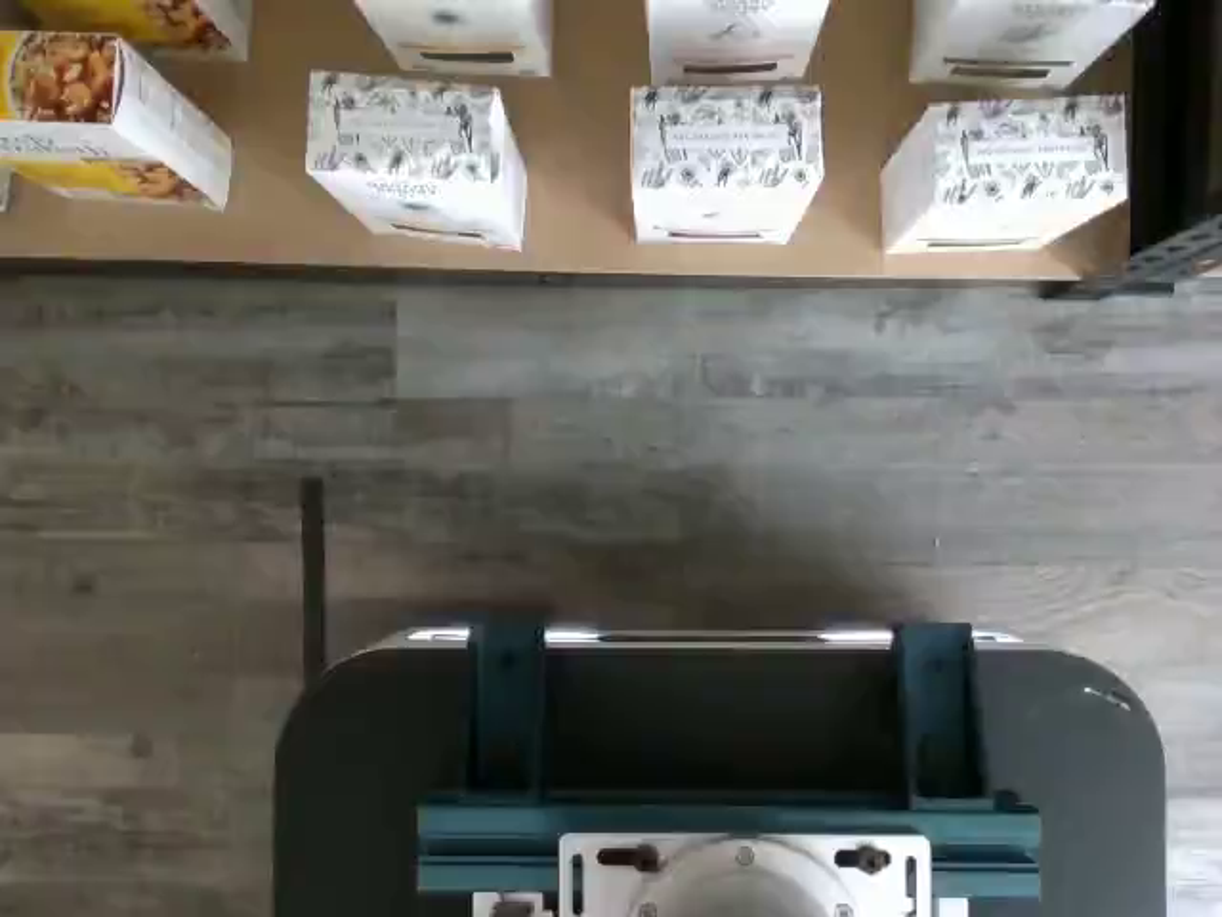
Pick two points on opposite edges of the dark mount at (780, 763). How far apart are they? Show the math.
True span ≈ 49.9 cm
Endpoints: (275, 763), (1163, 763)
Apparent span = 1163 - 275 = 888 px
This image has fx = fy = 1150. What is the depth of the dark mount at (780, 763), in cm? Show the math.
Distance from the camera = focal length · true span / apparent span = 1150 · 49.9 / 888 = 64.6 cm
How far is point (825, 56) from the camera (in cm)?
90.4
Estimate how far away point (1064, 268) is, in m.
0.90
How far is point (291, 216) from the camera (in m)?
0.92
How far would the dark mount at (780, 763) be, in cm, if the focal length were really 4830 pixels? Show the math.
Distance from the camera = focal length · true span / apparent span = 4830 · 49.9 / 888 = 271.4 cm
